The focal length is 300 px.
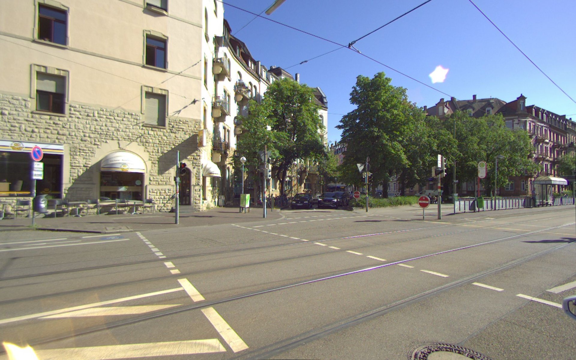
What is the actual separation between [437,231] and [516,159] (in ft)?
143

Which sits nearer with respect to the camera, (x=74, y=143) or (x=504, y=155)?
(x=74, y=143)

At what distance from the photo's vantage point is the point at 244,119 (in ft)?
81.1

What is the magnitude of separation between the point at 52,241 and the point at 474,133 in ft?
140

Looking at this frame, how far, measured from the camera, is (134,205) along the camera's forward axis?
17358 mm

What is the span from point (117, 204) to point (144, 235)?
28.0 ft

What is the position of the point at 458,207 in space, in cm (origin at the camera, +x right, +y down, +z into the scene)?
(1126, 163, 1981)

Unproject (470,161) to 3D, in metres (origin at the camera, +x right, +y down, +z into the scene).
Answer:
(22.55, -2.49, 36.85)

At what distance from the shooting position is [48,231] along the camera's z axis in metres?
10.9

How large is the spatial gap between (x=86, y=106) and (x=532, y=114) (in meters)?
74.0

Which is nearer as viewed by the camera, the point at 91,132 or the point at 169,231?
the point at 169,231

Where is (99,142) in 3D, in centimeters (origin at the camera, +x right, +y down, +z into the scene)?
(-1061, -212, 1639)

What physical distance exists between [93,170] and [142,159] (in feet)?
8.44

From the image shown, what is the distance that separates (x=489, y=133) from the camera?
4179cm

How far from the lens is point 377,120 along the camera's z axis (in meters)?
29.6

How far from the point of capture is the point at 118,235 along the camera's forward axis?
10.2 m

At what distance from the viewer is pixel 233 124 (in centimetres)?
3124

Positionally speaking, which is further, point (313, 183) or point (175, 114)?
point (313, 183)

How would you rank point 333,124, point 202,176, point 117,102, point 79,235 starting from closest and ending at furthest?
1. point 79,235
2. point 117,102
3. point 202,176
4. point 333,124

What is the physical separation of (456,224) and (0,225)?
17.9m

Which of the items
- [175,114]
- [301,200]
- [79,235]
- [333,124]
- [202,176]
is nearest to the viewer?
[79,235]

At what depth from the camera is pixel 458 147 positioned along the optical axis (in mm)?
38703

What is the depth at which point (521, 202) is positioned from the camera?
87.5 feet
